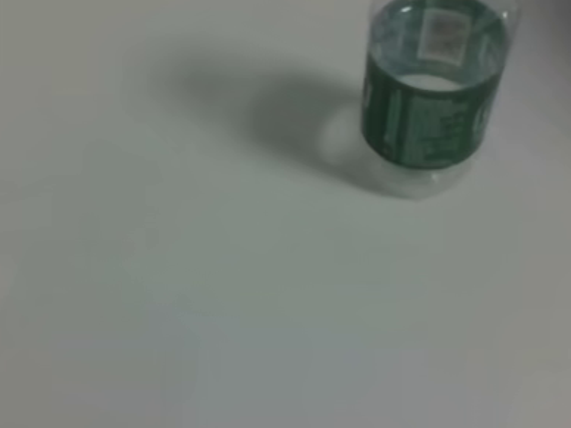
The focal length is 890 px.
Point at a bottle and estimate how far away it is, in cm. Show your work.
Pixel: (448, 2)
Opposite edges: (370, 28), (510, 43)
Span in the image = √((510 − 370)² + (43 − 28)²) = 141 px
Real span ≈ 5.6 cm
Depth = focal length × real span ÷ span in the image = 890 × 5.6 ÷ 141 = 35.3 cm
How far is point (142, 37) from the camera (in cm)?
48.5
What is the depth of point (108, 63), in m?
0.47
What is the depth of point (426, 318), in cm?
37.9
